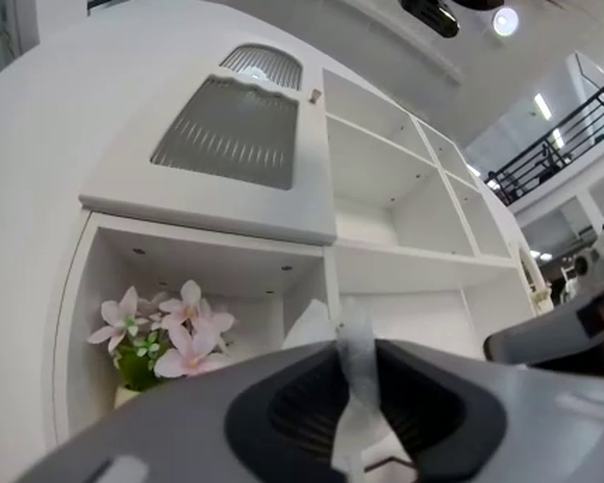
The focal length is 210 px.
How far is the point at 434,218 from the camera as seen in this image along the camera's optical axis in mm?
537

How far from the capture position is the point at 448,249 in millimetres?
480

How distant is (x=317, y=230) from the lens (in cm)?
25.7

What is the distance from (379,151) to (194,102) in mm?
433

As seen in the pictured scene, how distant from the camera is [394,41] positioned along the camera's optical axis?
2812 mm

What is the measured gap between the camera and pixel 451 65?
2896 mm

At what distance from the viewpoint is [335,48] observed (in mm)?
3121

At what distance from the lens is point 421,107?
12.766 feet

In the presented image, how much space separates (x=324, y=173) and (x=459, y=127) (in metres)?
5.730

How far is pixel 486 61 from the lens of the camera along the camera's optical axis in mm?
2366

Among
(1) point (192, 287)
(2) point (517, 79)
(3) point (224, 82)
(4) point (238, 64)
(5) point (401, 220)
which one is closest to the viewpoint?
(1) point (192, 287)

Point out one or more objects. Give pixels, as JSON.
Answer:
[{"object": "pack", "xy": [354, 385]}]

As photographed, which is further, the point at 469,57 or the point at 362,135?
the point at 469,57

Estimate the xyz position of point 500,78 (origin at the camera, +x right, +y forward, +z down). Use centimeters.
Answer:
(390.9, 246.2, -350.5)

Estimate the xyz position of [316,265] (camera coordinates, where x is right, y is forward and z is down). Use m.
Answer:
(0.018, 0.281, 0.032)

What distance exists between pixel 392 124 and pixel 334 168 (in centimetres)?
41.7

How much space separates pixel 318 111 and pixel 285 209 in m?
0.272

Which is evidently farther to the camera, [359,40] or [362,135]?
[359,40]
